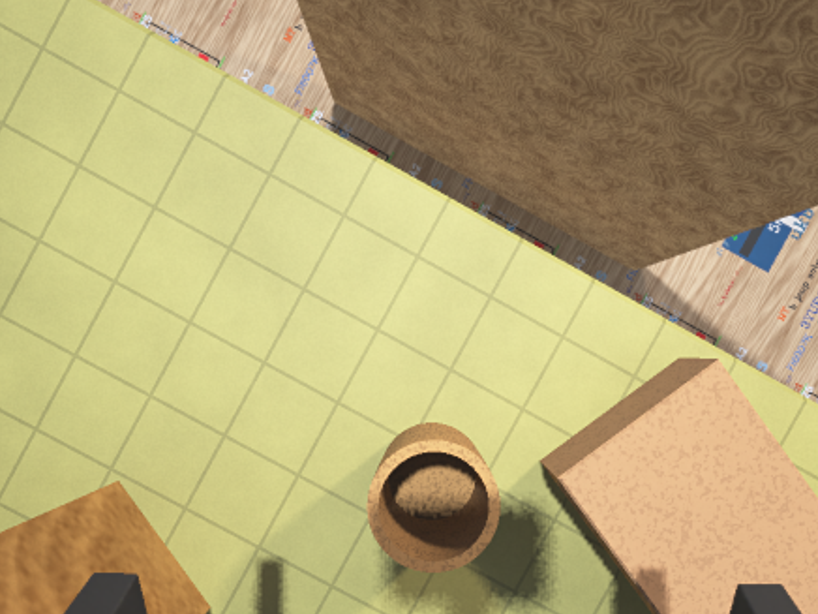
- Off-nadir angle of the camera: 4 degrees
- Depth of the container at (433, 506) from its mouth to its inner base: 39 mm
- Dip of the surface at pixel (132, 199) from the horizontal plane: 0 degrees
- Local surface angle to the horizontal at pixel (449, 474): 0 degrees
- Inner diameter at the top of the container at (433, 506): 29 mm
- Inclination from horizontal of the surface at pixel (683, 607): 0 degrees
